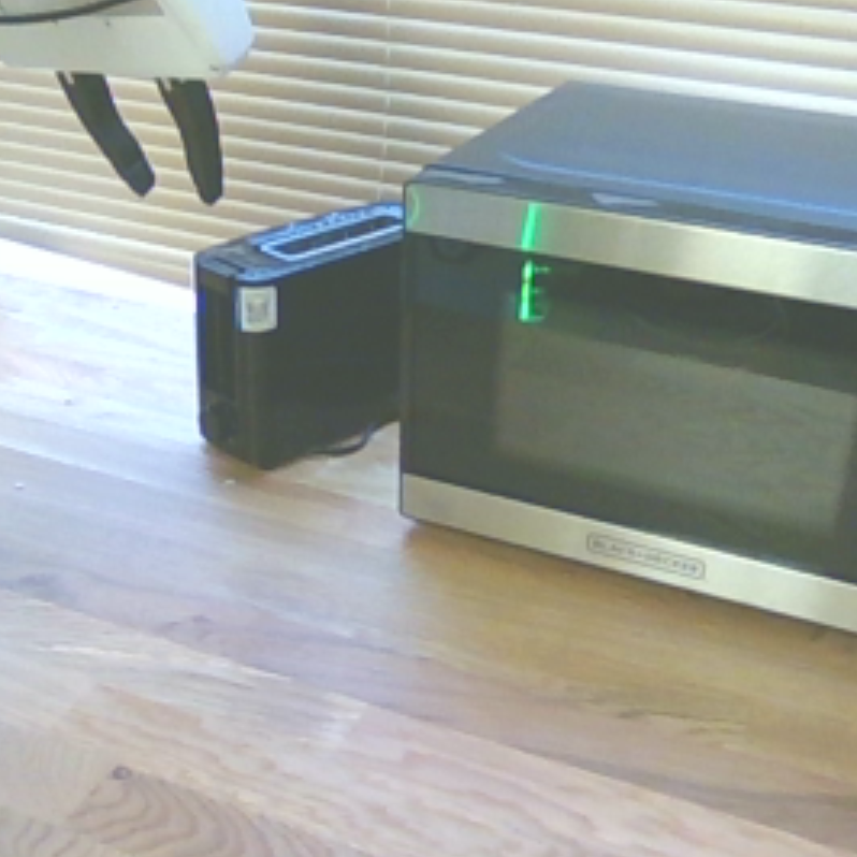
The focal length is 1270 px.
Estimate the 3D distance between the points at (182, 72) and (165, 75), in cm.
1.5
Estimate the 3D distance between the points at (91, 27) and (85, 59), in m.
0.029
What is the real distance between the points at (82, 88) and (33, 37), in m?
0.042
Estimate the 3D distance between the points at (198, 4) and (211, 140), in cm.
11.3
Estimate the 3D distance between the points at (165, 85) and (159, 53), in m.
0.030
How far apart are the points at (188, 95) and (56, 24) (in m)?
0.092
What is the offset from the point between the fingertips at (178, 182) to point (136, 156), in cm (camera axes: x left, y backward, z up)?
2.9, -0.7, 1.9
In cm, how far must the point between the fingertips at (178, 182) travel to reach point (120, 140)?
4.6
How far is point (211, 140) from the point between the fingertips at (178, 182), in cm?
6.1
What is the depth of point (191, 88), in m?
0.757
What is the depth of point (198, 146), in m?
0.789
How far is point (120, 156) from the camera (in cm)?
83.9
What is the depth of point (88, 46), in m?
0.764
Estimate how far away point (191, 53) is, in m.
0.721
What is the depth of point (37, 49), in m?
0.792
